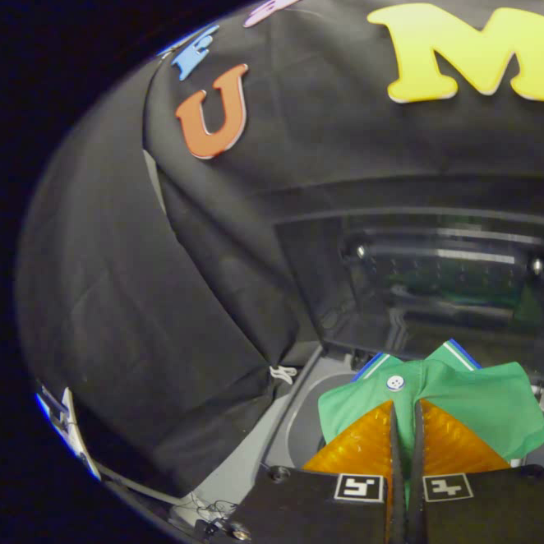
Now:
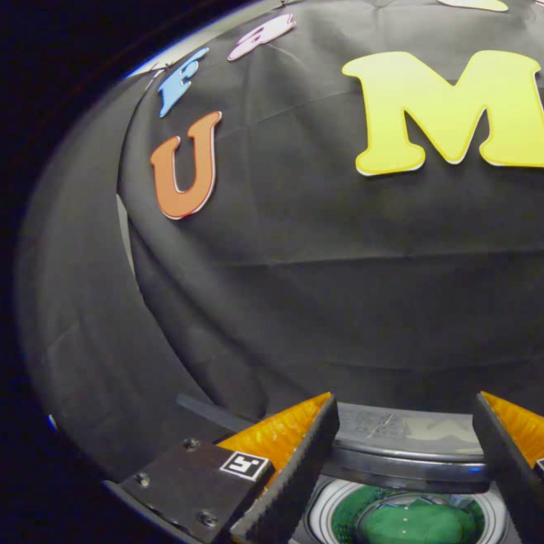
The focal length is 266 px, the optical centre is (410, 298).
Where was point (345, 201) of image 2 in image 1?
[379, 124]
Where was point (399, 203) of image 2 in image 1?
[434, 126]
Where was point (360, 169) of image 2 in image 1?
[393, 96]
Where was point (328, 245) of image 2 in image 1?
[364, 165]
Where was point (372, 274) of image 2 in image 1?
[407, 192]
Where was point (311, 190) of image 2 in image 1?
[347, 116]
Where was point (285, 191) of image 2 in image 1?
[320, 119]
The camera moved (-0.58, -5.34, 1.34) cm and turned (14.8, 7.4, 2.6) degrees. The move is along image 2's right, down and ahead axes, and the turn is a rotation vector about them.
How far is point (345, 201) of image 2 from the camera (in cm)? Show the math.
Match in image 1: (379, 124)
Lens distortion: too large to triangulate
Estimated depth ≈ 43.4 cm
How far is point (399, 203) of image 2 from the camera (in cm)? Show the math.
Match in image 1: (434, 126)
Lens distortion: too large to triangulate
Estimated depth ≈ 42.8 cm
